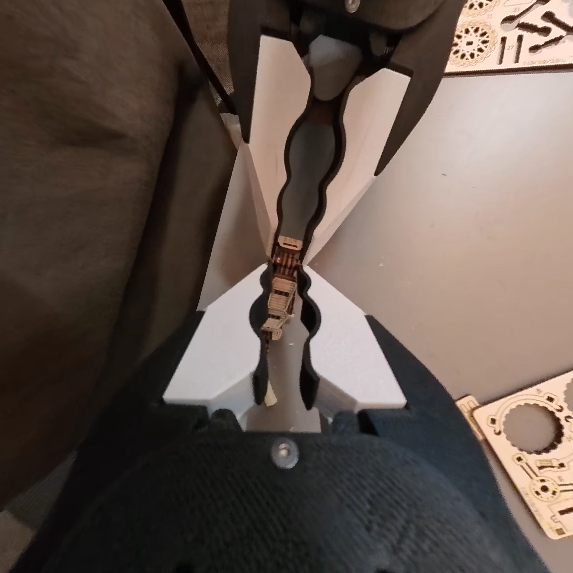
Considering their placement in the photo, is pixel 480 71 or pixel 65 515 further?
pixel 480 71

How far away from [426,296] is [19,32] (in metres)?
0.263

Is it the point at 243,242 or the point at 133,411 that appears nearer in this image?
the point at 133,411

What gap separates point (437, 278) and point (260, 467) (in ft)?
0.601

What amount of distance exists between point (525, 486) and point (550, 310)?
0.390 ft

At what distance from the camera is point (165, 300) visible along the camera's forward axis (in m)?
0.216

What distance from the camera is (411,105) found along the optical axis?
0.358ft

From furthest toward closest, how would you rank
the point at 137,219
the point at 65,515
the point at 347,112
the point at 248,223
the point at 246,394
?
the point at 248,223 > the point at 137,219 > the point at 347,112 > the point at 246,394 > the point at 65,515

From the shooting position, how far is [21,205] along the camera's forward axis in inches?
4.44

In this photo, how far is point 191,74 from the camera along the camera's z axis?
20.3 centimetres

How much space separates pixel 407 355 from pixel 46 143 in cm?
18.5

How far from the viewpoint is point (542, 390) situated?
0.519 ft

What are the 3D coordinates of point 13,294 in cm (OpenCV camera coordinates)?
(-12.9, 0.4, 11.4)

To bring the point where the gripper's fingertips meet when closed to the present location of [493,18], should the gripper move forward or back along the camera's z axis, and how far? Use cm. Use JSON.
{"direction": "forward", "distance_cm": 2.0}

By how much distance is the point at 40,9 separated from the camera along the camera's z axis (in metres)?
0.108

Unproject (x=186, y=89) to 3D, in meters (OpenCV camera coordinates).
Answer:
(-0.083, -0.164, 0.201)

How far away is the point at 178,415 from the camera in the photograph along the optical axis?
6.0 centimetres

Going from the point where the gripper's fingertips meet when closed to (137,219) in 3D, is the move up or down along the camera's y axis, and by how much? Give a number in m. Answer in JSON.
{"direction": "up", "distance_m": 0.030}

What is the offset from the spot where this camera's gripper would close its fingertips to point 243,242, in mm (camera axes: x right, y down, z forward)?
(-40, -26, 68)

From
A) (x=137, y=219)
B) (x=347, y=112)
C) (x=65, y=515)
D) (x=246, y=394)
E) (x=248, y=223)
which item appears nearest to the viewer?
(x=65, y=515)

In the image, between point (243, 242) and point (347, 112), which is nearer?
point (347, 112)

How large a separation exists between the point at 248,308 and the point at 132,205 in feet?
0.389

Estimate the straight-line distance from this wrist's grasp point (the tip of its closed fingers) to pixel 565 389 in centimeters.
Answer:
19.8

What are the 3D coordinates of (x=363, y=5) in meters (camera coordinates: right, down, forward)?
(0.030, -0.107, 0.092)

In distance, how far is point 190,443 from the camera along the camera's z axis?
0.051m

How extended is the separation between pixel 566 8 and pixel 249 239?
0.889 feet

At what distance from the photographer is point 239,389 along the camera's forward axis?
0.067 metres
